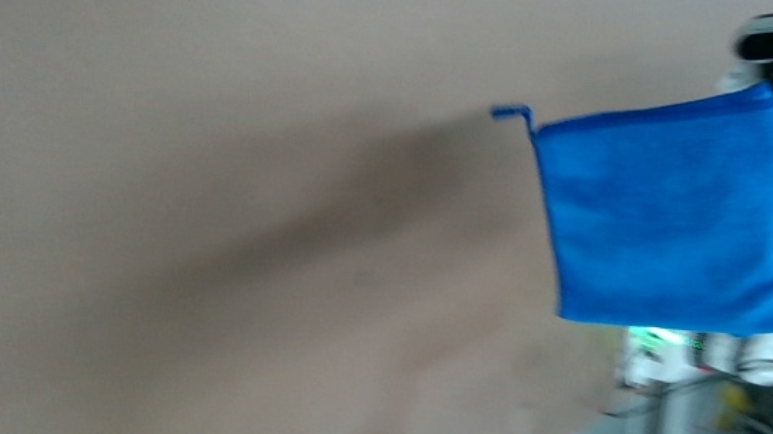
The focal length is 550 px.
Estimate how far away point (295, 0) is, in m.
0.545
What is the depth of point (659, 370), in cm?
112.8
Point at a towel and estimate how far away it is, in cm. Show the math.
Location: (671, 198)
Edges: (650, 109), (670, 327)
Apparent size = √((670 − 650)² + (327 − 109)²) = 219 px
Actual size ≈ 17.1 cm
Distance from the camera = focal length × actual size ÷ apparent size = 550 × 17.1 ÷ 219 = 42.9 cm
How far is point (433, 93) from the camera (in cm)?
67.1
